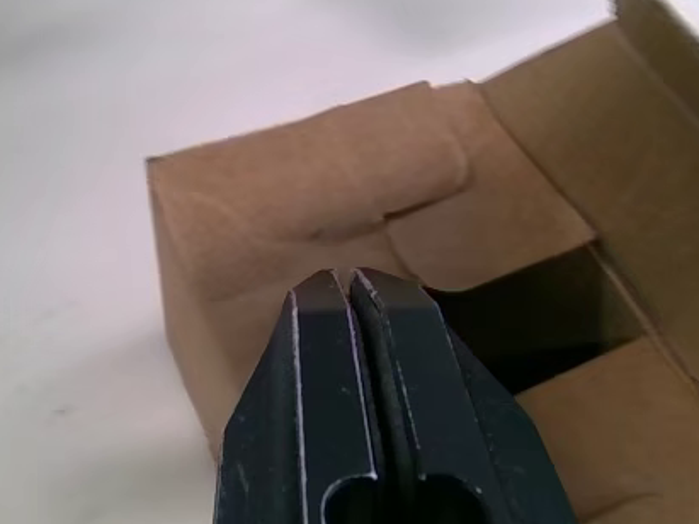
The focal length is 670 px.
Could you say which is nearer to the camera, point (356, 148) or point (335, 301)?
point (335, 301)

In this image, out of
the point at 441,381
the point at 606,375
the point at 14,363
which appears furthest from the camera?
the point at 14,363

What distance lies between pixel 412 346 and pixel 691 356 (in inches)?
2.05

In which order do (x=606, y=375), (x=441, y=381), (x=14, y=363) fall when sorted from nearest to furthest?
(x=441, y=381), (x=606, y=375), (x=14, y=363)

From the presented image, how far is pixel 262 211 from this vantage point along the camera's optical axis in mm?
112

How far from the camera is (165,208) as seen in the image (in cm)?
11.0

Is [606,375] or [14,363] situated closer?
[606,375]

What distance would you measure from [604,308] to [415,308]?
0.044 meters

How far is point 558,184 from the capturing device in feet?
0.387

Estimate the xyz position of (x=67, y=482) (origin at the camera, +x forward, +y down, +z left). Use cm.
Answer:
(13.8, 4.8, 6.1)

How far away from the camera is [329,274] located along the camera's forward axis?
3.81 inches

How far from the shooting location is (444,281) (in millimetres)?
109

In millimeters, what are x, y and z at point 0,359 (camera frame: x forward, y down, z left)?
(150, 23, 82)

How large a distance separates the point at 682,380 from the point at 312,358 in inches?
2.39

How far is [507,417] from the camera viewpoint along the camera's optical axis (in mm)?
68

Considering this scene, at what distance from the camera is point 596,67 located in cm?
11.9

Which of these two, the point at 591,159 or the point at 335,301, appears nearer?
the point at 335,301

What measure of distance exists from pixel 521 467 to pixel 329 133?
7.6 centimetres

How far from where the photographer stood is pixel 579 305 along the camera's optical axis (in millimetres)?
111

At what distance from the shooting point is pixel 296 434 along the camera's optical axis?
61mm

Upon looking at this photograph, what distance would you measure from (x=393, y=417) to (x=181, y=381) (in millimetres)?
97

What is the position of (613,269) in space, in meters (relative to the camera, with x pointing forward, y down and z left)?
(0.110, 0.001, -0.042)

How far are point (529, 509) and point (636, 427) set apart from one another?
0.045m
